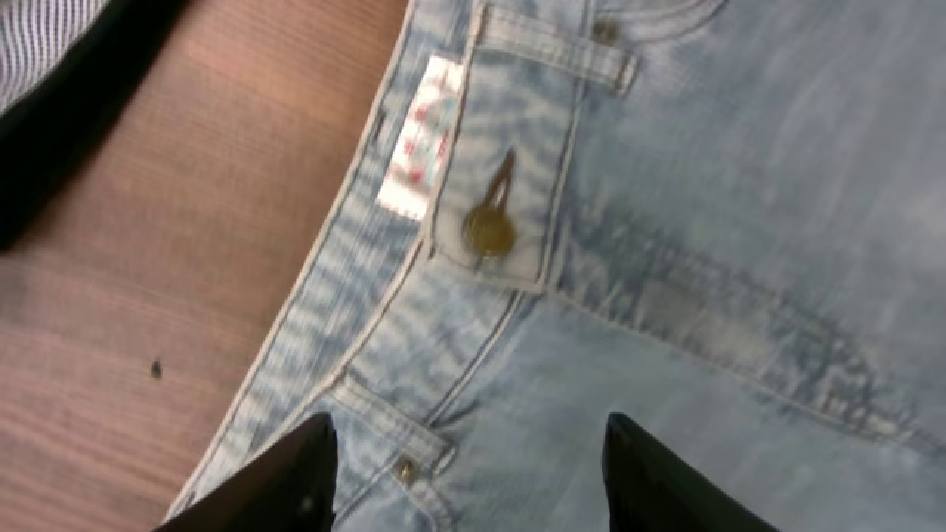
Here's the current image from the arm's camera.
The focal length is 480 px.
<question>How far ahead, along the approach direction, is the denim shorts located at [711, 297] from the gripper fingers? Reply in plain English.</question>
<answer>For the fingertips to be even with the denim shorts, the arm must advance 8.9 centimetres.</answer>
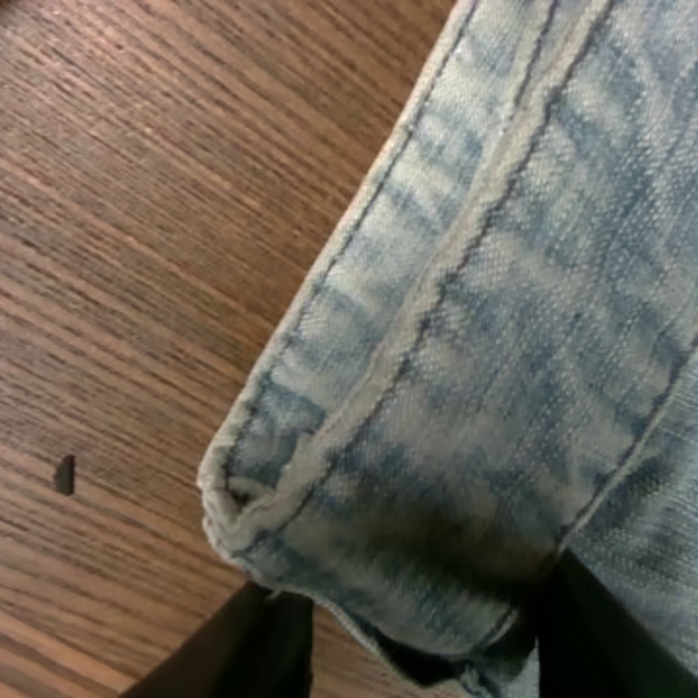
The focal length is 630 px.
<question>How far ahead, along the approach direction, is the denim from the gripper fingers? Reply in plain English.</question>
<answer>For the fingertips to be even with the denim, the arm must advance 2.4 centimetres.</answer>
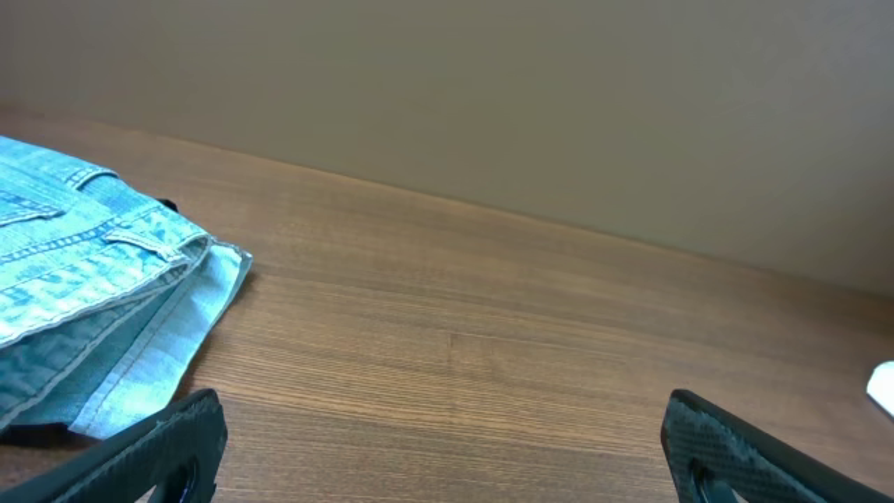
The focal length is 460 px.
<question>How far ahead, along the approach direction, is the denim shorts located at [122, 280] from the gripper fingers? Reply in plain English.</question>
<answer>For the fingertips to be even with the denim shorts, the arm must advance 14.6 centimetres.</answer>
